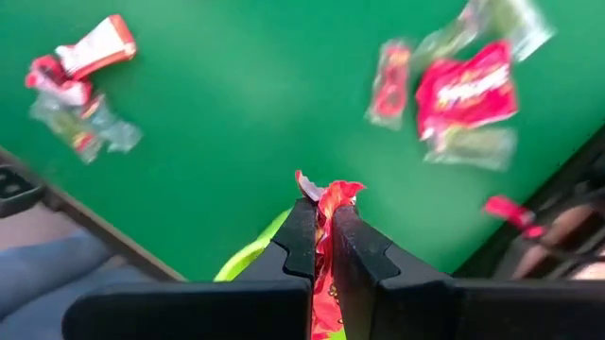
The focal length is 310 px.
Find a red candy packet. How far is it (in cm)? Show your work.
Location: (465, 94)
Edges: (418, 100), (511, 78)
Size in the image = √((511 - 418)² + (100 - 78)²) = 96 px
Actual size ≈ 7.8 cm
Depth = focal length × actual size / size in the image = 310 × 7.8 / 96 = 25.2 cm
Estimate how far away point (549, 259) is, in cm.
28.4
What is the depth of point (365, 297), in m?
0.067
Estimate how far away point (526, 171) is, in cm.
28.3
